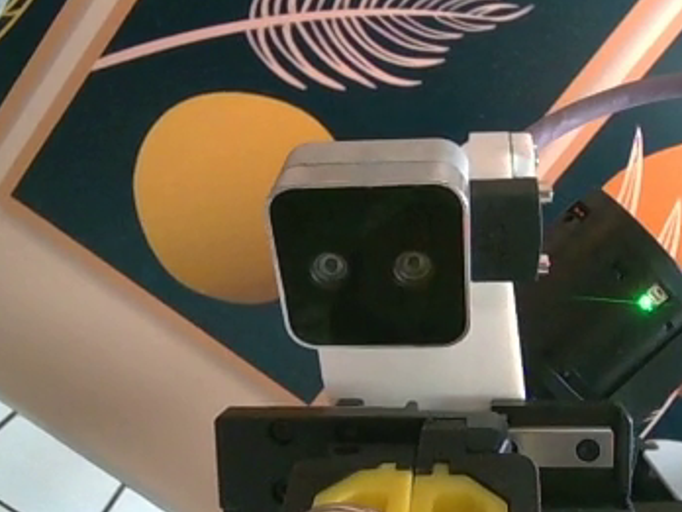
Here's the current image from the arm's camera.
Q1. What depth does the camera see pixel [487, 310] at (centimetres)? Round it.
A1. Around 18 cm.

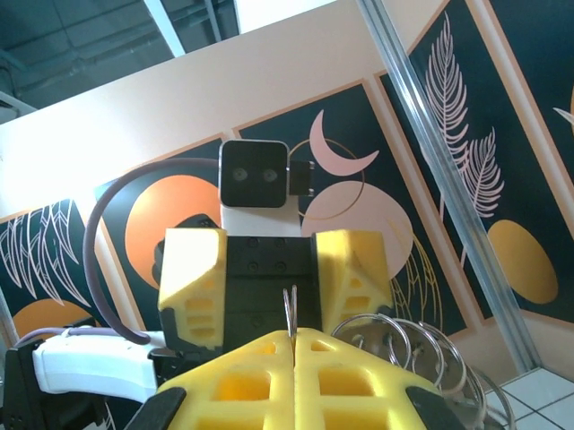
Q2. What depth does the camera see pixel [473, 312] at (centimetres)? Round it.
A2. Around 79 cm.

